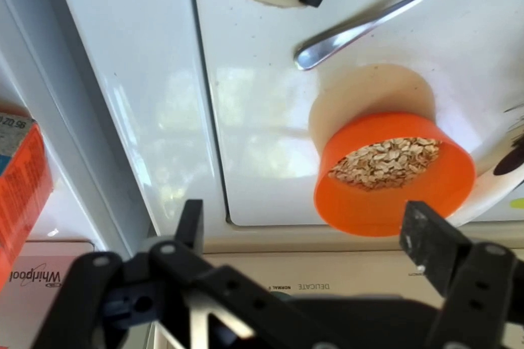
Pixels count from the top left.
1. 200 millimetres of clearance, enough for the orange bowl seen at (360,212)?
Yes
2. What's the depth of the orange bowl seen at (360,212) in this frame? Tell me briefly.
About 337 millimetres.
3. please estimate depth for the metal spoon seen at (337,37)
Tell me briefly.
Maybe 251 millimetres.
